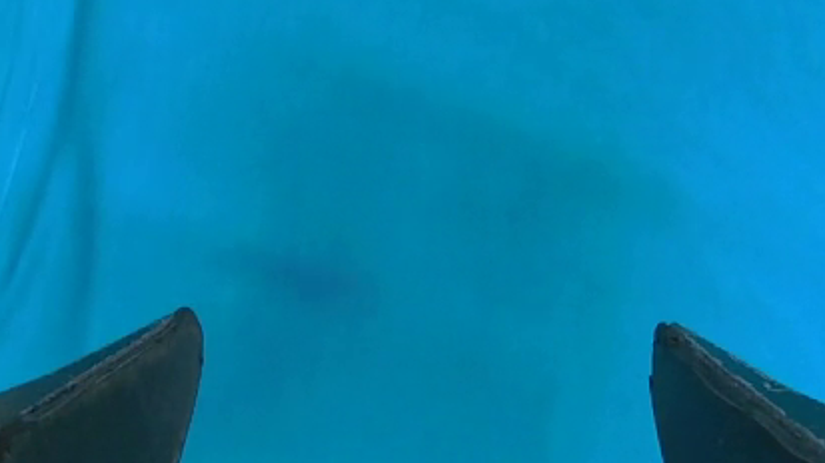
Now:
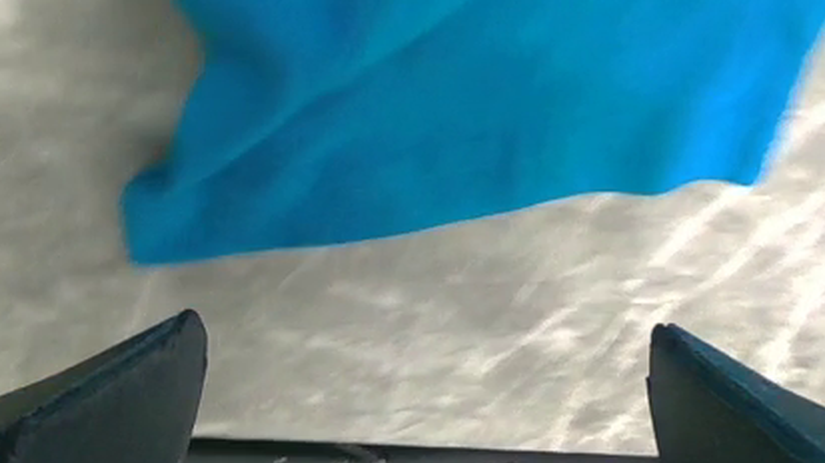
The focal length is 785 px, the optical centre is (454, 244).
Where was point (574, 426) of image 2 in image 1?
out of view
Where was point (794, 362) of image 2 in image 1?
out of view
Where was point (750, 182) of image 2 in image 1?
out of view
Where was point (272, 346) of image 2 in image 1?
out of view
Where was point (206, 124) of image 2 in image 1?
out of view
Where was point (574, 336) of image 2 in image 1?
out of view
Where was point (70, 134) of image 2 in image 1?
out of view
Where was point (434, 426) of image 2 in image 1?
out of view
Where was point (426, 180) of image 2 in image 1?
out of view
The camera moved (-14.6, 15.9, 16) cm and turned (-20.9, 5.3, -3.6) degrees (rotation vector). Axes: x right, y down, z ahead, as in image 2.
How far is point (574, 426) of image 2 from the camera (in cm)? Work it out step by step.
Same point in image 1: out of view, so can't triangulate
Depth: about 27.5 cm
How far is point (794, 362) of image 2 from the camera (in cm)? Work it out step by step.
Same point in image 1: out of view, so can't triangulate
Depth: about 30.6 cm
